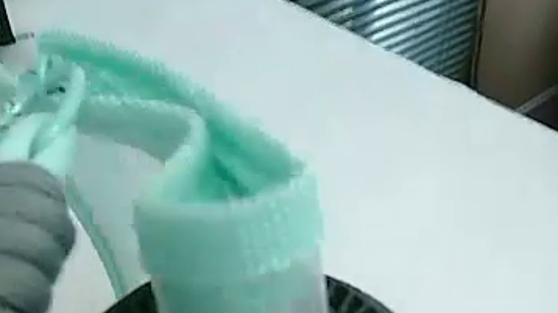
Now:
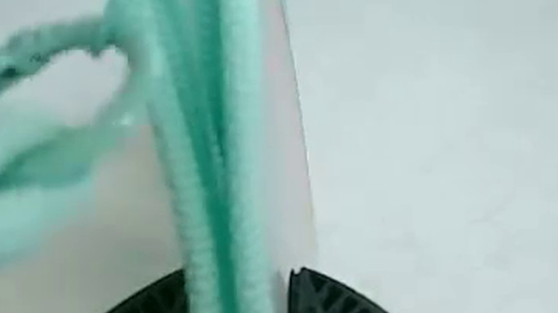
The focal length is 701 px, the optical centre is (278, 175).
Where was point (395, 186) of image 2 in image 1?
[377, 299]
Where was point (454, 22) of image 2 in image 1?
[427, 155]
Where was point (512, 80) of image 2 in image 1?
[479, 205]
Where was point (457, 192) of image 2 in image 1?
[433, 305]
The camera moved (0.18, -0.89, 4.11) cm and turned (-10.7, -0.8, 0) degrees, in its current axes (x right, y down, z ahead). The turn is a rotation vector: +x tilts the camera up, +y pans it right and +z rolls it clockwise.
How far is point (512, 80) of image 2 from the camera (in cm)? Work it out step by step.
In image 1: (479, 205)
Lens distortion: small
Without the rotation = (479, 205) rotated by (10.7, 0.8, 0) degrees = (492, 73)
Parallax in x = 492 - 512 = -20 px
Pixels from centre = 492 - 278 = 214 px
Depth = (focal length * move right - pixels from centre * move ahead) / parallax = (701 * 0.18 - 214 * 4.11) / (-20) = (126.18 - 879.54) / (-20) = -753.36 / (-20) = 37.7 cm
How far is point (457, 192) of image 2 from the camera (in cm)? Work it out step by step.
In image 1: (433, 305)
Lens distortion: small
Without the rotation = (433, 305) rotated by (10.7, 0.8, 0) degrees = (441, 173)
Parallax in y = 173 - 192 = -19 px
Pixels from centre = 173 - 175 = -2 px
Depth = (focal length * move down - pixels from centre * move ahead) / parallax = (701 * (-0.89) - (-2) * 4.11) / (-19) = (-623.89 - (-8.22)) / (-19) = -615.67 / (-19) = 32.4 cm
